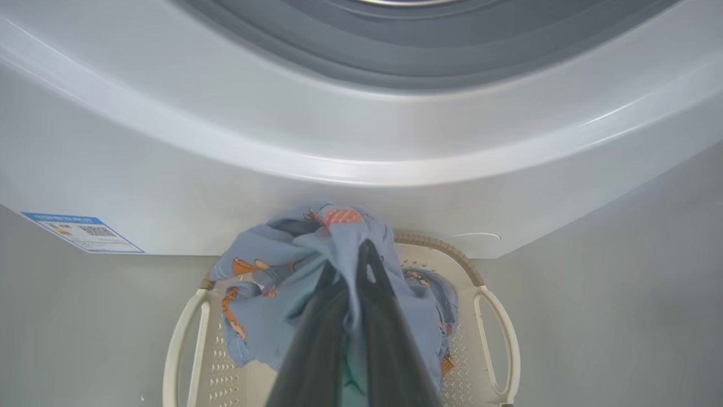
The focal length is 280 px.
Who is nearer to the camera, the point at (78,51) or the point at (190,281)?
The point at (78,51) sits closer.
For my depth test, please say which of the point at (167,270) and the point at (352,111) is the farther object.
I think the point at (167,270).
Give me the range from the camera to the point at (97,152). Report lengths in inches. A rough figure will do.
7 inches from the camera.
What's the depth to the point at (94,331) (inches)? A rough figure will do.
12 inches.
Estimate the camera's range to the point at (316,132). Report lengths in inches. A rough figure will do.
The camera is 8 inches from the point at (316,132).
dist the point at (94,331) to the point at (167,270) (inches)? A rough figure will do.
Approximately 4 inches.
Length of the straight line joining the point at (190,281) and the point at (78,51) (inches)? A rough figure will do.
approx 12 inches
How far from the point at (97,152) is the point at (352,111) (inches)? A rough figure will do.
Close to 6 inches.
